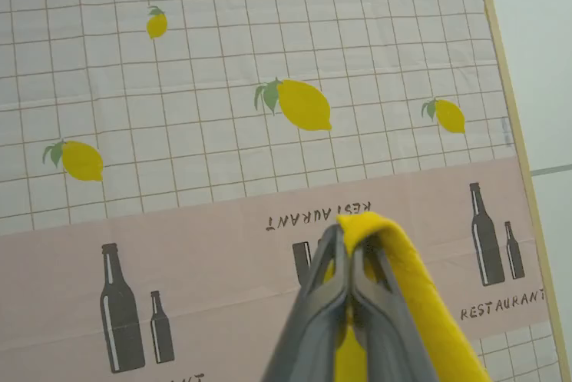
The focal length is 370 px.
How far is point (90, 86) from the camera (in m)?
0.533
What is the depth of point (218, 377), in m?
0.535
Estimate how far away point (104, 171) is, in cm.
52.8
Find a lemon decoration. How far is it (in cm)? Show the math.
Pixel: (78, 154)
Edge pixels: (50, 146), (101, 171)
Size in pixels = √((101 − 50)² + (171 − 146)²) = 57 px
Physical size ≈ 7.7 cm
Distance from the camera = focal length × physical size / size in pixels = 370 × 7.7 / 57 = 50.0 cm
